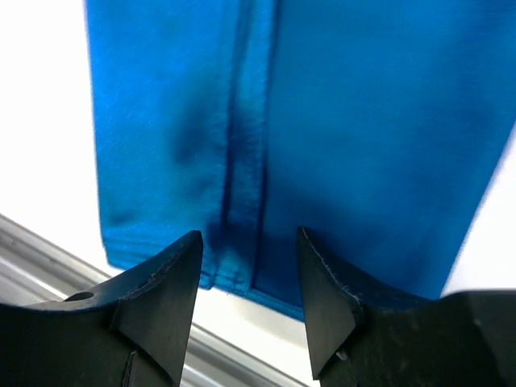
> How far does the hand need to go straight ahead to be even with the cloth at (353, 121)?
Still 1.9 centimeters.
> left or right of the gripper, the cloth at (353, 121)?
right
